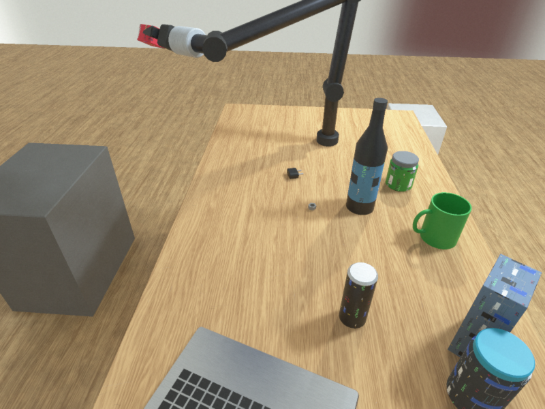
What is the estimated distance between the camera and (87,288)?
158.2cm

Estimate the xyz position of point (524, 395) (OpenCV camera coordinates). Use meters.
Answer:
(0.418, 0.317, 0.610)

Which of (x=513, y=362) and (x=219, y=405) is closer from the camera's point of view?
(x=513, y=362)

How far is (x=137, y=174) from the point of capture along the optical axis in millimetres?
2556

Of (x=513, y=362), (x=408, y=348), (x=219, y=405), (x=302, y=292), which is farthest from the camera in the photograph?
(x=302, y=292)

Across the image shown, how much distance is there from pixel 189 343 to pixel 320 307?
0.867ft

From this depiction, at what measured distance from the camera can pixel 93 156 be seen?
5.276 feet

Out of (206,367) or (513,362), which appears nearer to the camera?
(513,362)

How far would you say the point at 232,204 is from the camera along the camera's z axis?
1.009m

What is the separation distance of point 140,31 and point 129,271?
1208 mm

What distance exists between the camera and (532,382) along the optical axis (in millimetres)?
628

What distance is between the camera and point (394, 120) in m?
1.433

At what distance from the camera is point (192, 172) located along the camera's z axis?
2576 mm

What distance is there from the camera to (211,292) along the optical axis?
2.527 ft

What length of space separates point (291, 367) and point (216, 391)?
130 mm

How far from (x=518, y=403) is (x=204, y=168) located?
3.072 feet

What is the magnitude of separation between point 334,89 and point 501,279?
2.503 ft

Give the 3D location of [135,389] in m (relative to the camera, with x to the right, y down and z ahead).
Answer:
(-0.228, 0.308, 0.612)

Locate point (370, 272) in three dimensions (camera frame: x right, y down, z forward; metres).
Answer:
(0.172, 0.118, 0.642)

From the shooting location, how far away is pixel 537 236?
6.863ft

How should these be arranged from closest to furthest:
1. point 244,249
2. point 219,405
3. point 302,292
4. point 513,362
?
1. point 513,362
2. point 219,405
3. point 302,292
4. point 244,249

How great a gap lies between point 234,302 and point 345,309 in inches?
8.82
